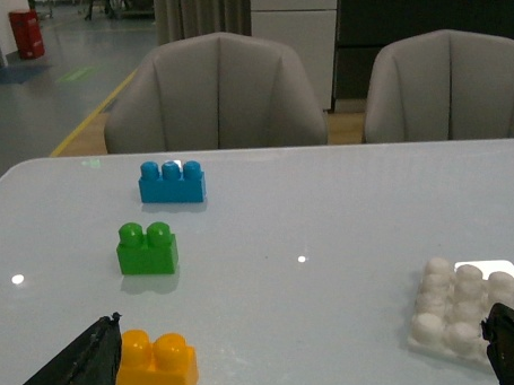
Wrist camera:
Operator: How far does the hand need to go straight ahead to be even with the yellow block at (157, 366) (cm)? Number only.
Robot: 17.8
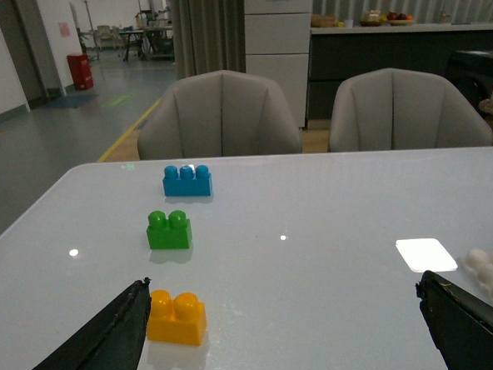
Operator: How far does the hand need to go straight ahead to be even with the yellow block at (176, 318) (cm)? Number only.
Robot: 17.7
